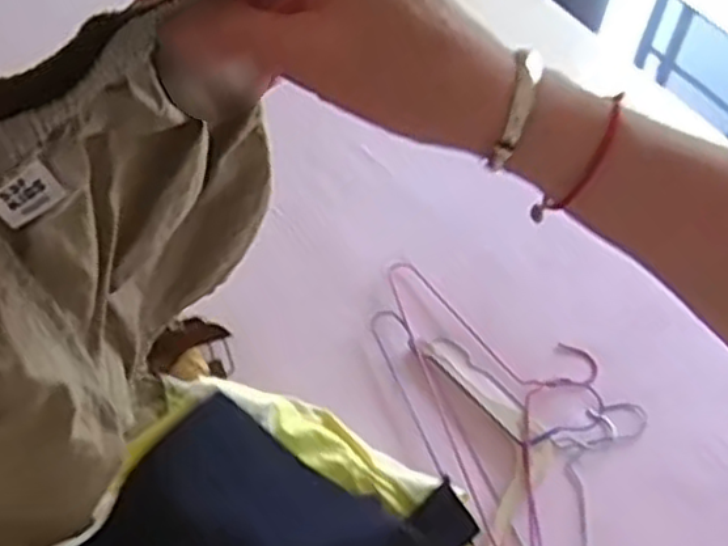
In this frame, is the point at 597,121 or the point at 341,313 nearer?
the point at 597,121

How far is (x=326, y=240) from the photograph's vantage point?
1.110 metres

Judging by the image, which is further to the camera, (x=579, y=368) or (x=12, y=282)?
(x=579, y=368)

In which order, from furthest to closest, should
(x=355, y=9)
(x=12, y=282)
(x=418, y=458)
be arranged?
(x=418, y=458) > (x=12, y=282) > (x=355, y=9)

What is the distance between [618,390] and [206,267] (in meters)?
0.538

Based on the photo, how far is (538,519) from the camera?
95.3 centimetres

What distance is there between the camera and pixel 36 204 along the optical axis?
0.347m

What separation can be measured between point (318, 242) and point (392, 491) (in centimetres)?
33.0

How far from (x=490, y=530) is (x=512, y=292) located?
0.289 metres

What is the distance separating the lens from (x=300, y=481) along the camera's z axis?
86.8 centimetres

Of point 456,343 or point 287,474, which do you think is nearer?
point 287,474

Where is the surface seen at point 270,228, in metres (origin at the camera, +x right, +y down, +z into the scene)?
(-0.114, -0.054, 1.080)

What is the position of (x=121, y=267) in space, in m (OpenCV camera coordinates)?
(-0.150, -0.003, 0.546)

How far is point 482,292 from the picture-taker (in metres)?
1.068

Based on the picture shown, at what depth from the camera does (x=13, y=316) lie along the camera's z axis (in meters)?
0.388

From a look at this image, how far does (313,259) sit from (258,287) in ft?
0.262

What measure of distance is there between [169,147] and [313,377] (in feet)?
2.024

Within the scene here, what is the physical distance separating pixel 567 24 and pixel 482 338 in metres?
1.303

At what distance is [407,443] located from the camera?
3.259 ft

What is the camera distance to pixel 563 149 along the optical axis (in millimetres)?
312

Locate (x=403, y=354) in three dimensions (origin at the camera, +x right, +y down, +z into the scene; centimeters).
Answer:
(4.8, 9.7, 105.1)

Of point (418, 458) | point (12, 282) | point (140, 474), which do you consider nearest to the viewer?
point (12, 282)

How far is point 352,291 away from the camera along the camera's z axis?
43.45 inches
